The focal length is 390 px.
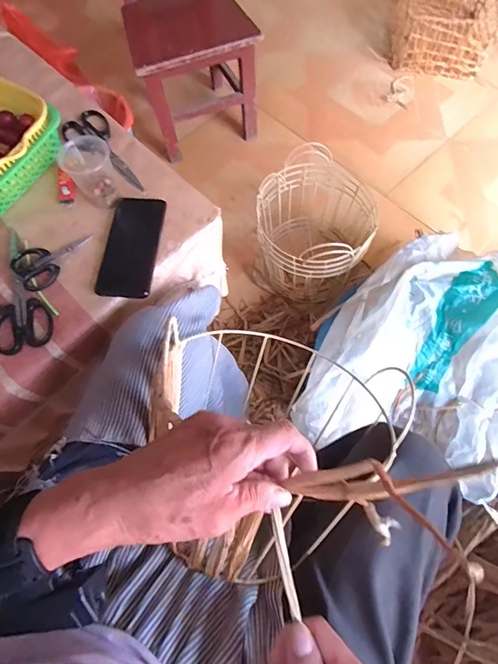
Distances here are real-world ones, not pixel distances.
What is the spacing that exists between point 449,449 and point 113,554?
0.618 m

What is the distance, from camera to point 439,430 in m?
0.766

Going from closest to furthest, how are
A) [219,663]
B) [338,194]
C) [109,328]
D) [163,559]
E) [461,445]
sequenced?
[219,663] → [163,559] → [109,328] → [461,445] → [338,194]

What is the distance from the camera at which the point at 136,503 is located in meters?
0.251

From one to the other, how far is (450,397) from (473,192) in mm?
673

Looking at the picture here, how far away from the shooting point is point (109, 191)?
0.585m

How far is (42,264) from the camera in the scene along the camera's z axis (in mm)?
547

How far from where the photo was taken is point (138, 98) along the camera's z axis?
1.329 meters

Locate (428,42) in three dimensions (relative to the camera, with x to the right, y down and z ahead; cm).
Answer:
(53.6, -86.4, 116.5)

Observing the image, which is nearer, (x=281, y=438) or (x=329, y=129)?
(x=281, y=438)

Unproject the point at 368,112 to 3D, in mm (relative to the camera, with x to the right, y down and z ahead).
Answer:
(376, -688, 1224)

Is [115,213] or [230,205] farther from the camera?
[230,205]

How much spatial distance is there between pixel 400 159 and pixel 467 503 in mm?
949

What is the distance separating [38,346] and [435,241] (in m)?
0.758

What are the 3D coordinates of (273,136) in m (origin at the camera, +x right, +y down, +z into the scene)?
(0.075, -0.604, 1.204)

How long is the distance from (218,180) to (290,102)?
14.47 inches

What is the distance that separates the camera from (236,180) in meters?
1.162

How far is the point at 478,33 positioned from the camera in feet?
3.743

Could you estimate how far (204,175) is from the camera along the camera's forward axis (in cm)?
115.6

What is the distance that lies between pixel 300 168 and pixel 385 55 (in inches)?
29.92

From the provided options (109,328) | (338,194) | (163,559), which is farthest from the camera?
(338,194)

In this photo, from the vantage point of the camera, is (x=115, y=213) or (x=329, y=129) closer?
(x=115, y=213)

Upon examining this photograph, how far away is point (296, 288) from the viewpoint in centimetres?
95.1
